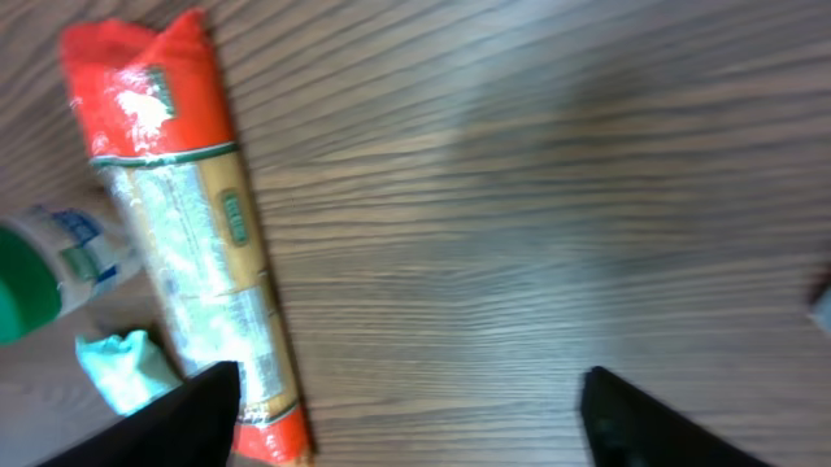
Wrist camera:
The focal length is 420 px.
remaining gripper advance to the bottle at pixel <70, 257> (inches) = 5.5
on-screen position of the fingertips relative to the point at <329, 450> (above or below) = above
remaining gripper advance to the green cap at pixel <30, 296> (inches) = 4.5
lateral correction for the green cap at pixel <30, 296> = left
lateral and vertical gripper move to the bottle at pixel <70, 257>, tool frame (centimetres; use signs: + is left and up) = (19.8, -4.2)
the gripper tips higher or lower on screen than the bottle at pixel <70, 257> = lower
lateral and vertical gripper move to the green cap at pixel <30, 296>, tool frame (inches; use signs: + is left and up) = (8.0, -2.1)
